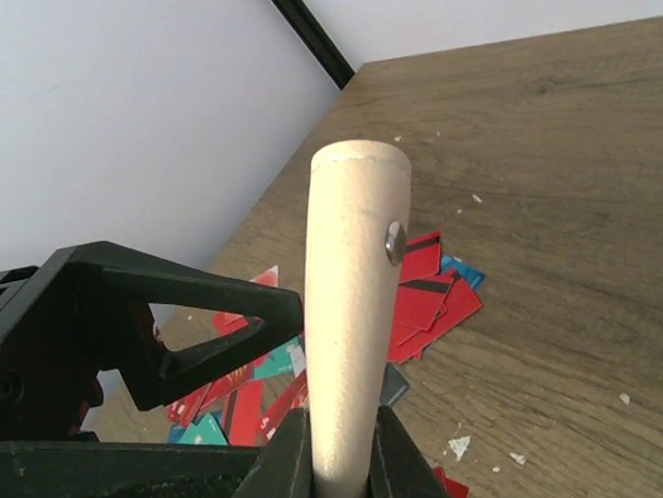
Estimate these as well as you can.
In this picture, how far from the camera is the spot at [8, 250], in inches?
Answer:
25.1 in
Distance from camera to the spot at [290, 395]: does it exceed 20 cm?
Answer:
yes
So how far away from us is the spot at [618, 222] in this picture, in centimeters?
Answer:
37.1 cm
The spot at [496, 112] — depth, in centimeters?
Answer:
53.9 cm
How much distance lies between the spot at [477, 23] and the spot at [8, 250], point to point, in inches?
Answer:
26.4 in
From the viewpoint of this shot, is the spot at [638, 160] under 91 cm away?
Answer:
yes
